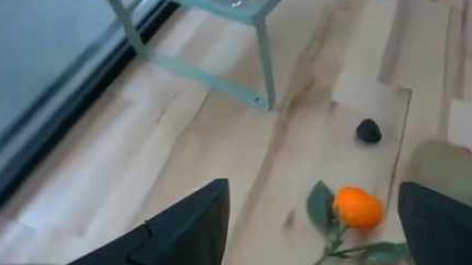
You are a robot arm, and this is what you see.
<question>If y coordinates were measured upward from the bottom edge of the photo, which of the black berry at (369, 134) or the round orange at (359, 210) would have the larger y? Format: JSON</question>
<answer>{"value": "the black berry"}</answer>
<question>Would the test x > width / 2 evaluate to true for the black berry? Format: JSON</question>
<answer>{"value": "yes"}</answer>
